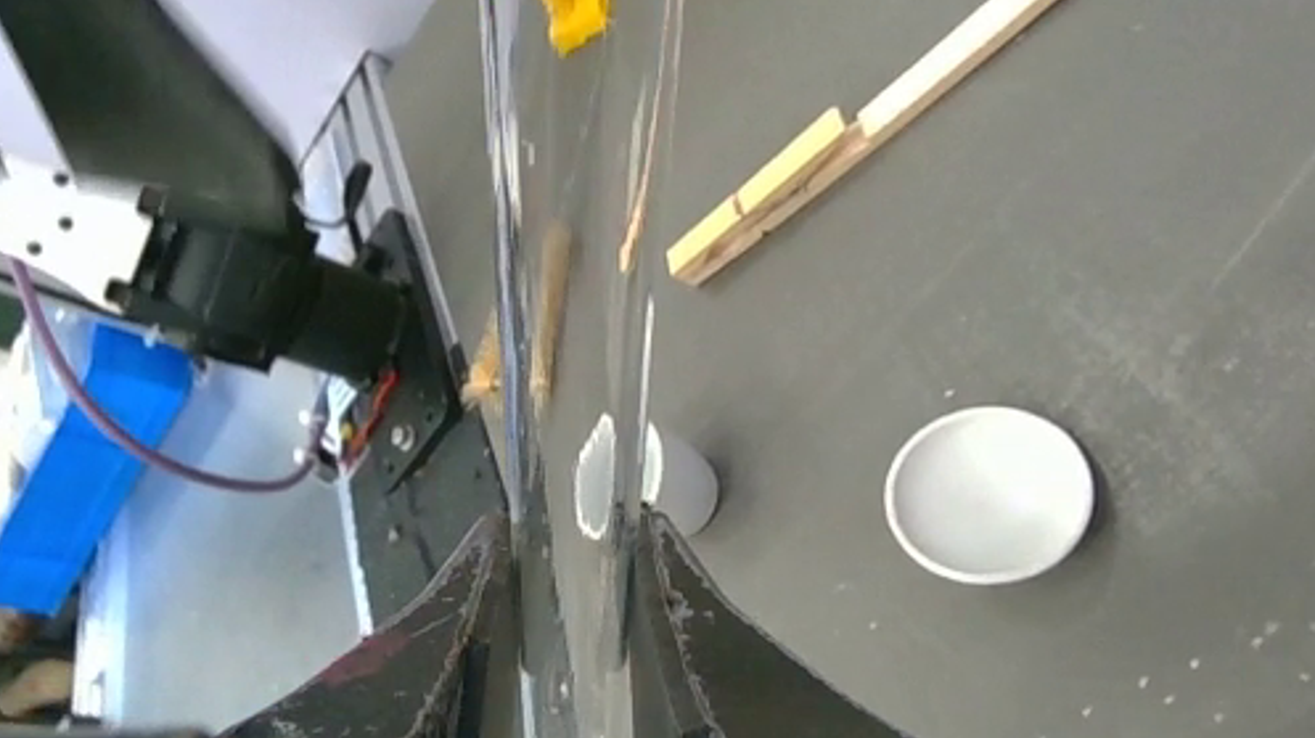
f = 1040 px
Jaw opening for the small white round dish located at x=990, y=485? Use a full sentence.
A gripper closing on the small white round dish located at x=990, y=485 needs an opening of about 0.053 m.
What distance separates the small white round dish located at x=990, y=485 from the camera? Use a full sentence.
The distance from the camera to the small white round dish located at x=990, y=485 comes out to 0.283 m.
